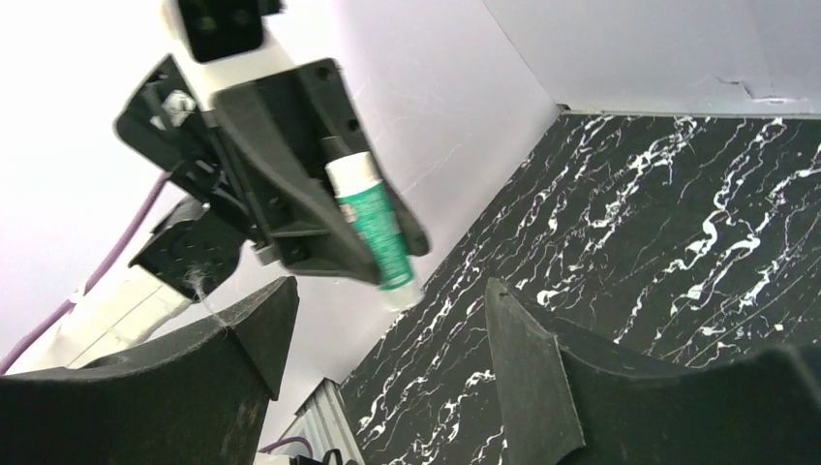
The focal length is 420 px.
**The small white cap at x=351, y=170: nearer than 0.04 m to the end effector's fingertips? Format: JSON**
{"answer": false}

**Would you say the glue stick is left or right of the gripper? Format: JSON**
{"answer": "left"}

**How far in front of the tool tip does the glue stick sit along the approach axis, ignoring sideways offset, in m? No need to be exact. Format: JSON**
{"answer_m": 0.05}

